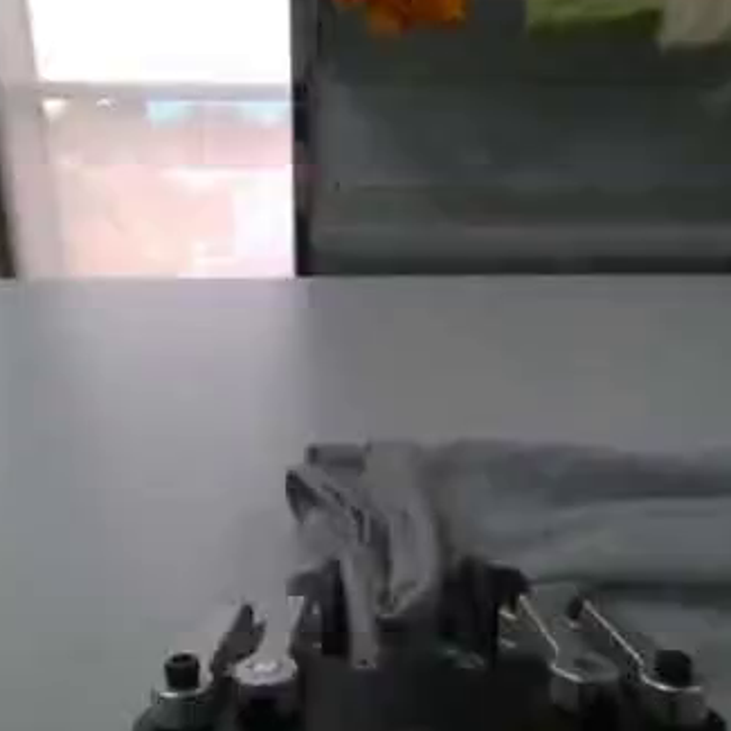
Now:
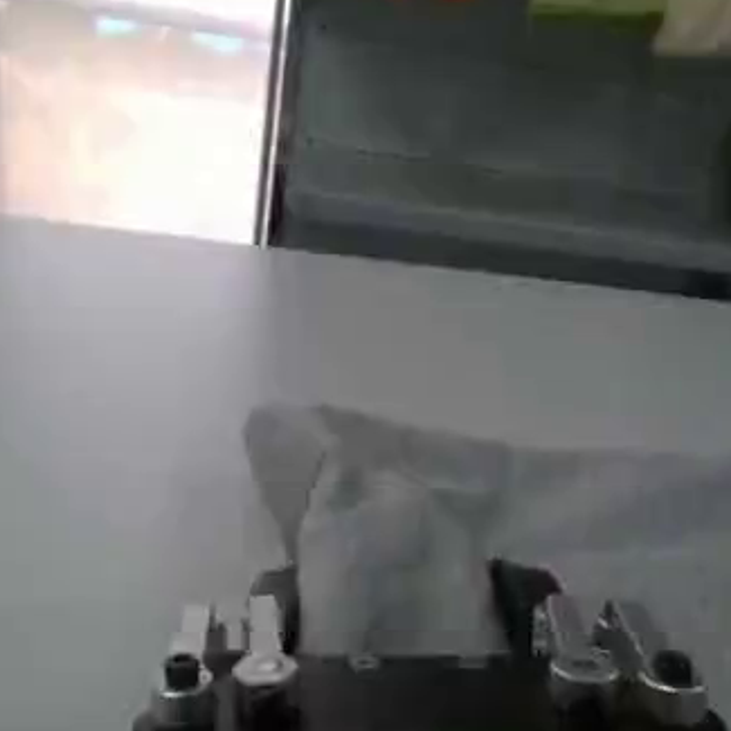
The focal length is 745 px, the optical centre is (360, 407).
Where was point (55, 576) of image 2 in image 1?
[59, 561]
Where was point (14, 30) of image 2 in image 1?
[57, 122]
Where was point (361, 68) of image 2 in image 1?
[376, 109]
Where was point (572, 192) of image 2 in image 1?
[599, 198]
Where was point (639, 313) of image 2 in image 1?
[646, 296]
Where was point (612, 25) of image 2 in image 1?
[610, 30]
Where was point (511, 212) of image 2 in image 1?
[536, 224]
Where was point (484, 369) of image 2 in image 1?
[479, 361]
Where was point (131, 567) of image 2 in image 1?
[126, 549]
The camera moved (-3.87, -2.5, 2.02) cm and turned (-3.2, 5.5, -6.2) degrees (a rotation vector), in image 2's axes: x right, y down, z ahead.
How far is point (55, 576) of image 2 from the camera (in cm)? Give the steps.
In image 1: (59, 561)
Lens distortion: small
With the camera's turn undone = (59, 561) rotated by (3.2, -5.5, 6.2) degrees = (-38, 486)
Parallax in x = -38 - 55 = -93 px
Pixels from centre = -38 - 360 = -398 px
Depth = (focal length * move right - pixels from centre * move ahead) / parallax = (745 * (-3.87) - (-398) * 2.02) / (-93) = (-2883.15 - (-803.96)) / (-93) = -2079.19 / (-93) = 22.4 cm
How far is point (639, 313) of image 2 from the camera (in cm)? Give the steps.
In image 1: (646, 296)
Lens distortion: small
With the camera's turn undone = (646, 296) rotated by (3.2, -5.5, 6.2) degrees = (581, 285)
Parallax in x = 581 - 639 = -58 px
Pixels from centre = 581 - 360 = 221 px
Depth = (focal length * move right - pixels from centre * move ahead) / parallax = (745 * (-3.87) - 221 * 2.02) / (-58) = (-2883.15 - 446.42) / (-58) = -3329.57 / (-58) = 57.4 cm
